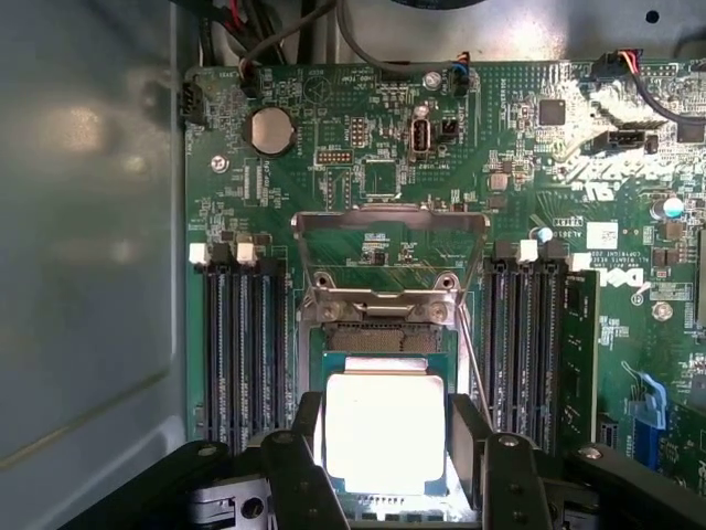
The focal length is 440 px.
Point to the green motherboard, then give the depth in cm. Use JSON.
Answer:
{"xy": [364, 145], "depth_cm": 19.3}

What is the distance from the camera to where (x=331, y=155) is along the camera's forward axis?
0.194m

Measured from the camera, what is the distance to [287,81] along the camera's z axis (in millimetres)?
195

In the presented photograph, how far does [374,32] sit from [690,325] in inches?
7.65

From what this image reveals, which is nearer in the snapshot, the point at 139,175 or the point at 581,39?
the point at 139,175

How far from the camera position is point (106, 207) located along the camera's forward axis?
146 mm

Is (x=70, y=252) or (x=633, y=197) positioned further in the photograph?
(x=633, y=197)

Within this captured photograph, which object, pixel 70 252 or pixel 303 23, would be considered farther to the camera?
pixel 303 23

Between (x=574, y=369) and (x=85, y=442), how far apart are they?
0.588 feet

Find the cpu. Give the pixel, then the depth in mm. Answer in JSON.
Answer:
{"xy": [383, 432], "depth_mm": 140}

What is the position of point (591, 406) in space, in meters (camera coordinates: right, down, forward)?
(0.089, 0.051, 0.159)

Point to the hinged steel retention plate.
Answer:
[388,226]

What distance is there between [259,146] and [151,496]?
5.75 inches

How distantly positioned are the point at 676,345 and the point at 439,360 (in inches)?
4.63

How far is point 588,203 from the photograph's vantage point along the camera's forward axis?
0.188 metres

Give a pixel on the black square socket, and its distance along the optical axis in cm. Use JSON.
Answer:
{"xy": [381, 337], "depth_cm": 19.0}

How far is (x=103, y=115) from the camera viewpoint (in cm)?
14.3

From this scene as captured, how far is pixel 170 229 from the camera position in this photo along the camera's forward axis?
19.2cm

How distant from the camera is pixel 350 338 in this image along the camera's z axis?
0.626 ft

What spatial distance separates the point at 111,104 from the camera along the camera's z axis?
14.8cm

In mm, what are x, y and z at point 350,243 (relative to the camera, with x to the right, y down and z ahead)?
(-1, -12, 196)
